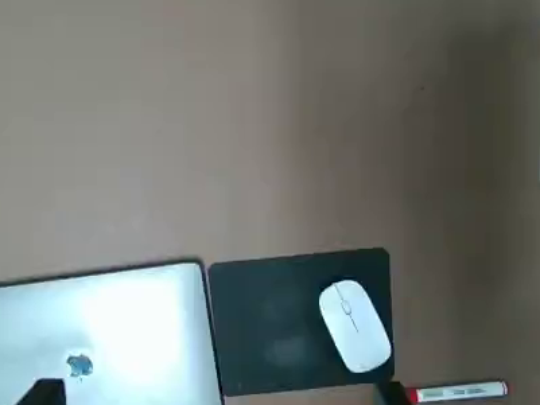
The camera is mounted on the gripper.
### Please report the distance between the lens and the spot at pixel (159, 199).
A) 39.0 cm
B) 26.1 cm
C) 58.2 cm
C

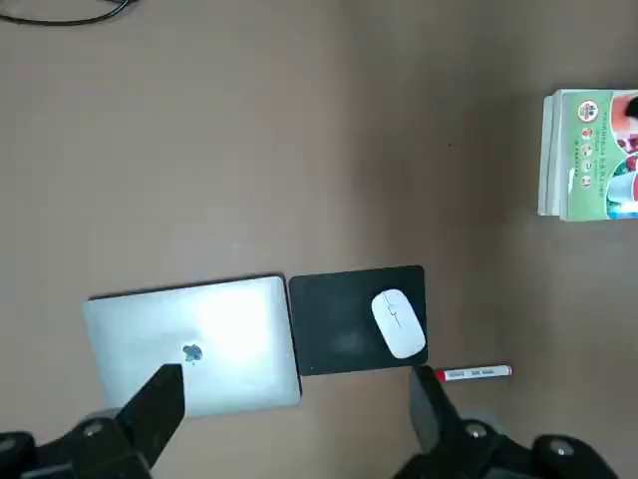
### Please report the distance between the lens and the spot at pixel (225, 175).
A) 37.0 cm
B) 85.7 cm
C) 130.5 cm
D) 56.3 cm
D

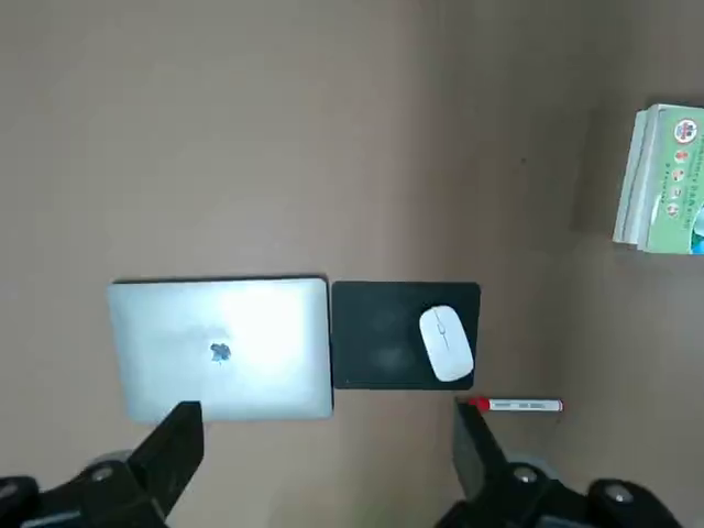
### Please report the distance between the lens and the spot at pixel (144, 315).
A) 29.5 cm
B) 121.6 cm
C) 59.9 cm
C

